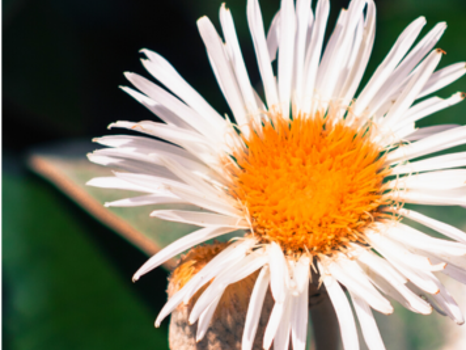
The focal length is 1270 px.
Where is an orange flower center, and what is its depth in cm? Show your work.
Location: (310, 184)
Edges: (234, 176), (386, 193)
Apparent size = √((386 - 234)² + (193 - 176)²) = 153 px
True size ≈ 1.5 cm
Distance from the camera = focal length · true size / apparent size = 1270 · 1.5 / 153 = 12.5 cm
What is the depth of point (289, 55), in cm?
12.9
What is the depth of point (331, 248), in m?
0.12
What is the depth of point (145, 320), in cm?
17.4
